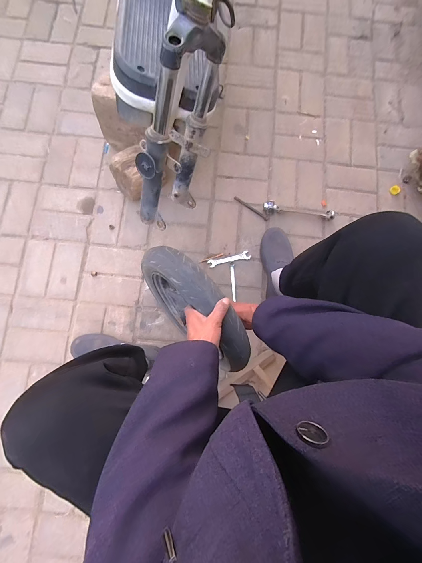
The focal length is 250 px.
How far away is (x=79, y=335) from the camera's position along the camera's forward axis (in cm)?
80.9

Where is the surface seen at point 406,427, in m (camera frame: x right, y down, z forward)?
(0.140, 0.104, 0.179)

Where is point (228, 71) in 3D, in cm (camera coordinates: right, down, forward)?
(7.2, -86.3, 103.1)

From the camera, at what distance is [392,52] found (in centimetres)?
106.6

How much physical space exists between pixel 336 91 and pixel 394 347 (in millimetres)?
1187

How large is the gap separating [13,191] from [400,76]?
1.591 m

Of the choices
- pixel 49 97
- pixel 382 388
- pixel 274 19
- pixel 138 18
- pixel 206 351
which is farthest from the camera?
pixel 274 19

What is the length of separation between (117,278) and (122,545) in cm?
71.5

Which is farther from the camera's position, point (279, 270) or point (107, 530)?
point (279, 270)

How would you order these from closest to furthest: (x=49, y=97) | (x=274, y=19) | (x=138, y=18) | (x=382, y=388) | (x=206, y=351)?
(x=382, y=388), (x=206, y=351), (x=138, y=18), (x=49, y=97), (x=274, y=19)

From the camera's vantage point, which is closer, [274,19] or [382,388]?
[382,388]

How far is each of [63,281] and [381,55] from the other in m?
1.563

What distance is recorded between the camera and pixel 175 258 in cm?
50.6

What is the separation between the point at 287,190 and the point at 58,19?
120.7 centimetres

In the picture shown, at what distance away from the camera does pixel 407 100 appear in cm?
101.8

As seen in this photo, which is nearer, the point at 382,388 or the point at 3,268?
the point at 382,388

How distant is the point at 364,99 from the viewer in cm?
103.0

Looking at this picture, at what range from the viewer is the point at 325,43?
1.061m

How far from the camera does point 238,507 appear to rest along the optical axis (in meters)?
0.163

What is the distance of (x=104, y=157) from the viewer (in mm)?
917

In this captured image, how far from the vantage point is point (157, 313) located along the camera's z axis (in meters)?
0.834

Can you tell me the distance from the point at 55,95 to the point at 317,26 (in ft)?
3.716

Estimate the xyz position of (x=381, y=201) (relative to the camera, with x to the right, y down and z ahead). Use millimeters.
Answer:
(649, -303, 951)
